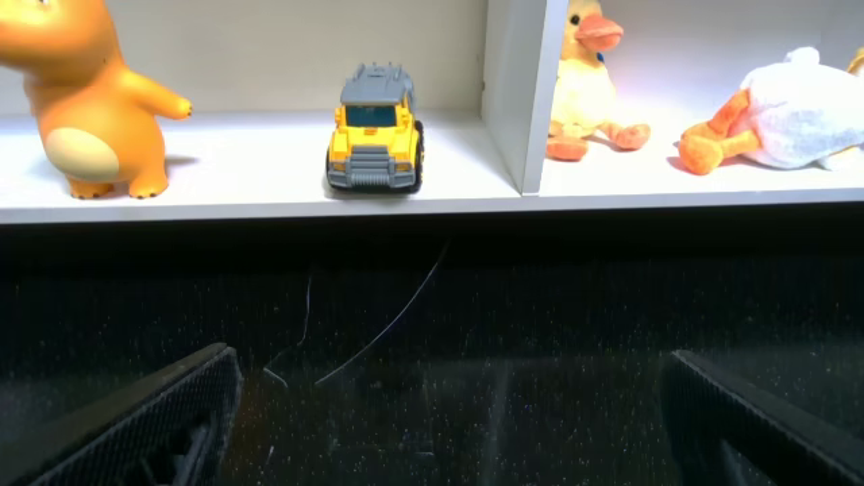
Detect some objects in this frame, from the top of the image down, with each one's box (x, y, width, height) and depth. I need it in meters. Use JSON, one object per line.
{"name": "orange dinosaur figurine", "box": [0, 0, 192, 198], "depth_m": 0.264}
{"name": "yellow duck plush toy", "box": [547, 0, 104, 162], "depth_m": 0.341}
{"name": "white plush toy", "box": [679, 47, 185, 127], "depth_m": 0.301}
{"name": "yellow toy truck", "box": [325, 65, 99, 128], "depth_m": 0.272}

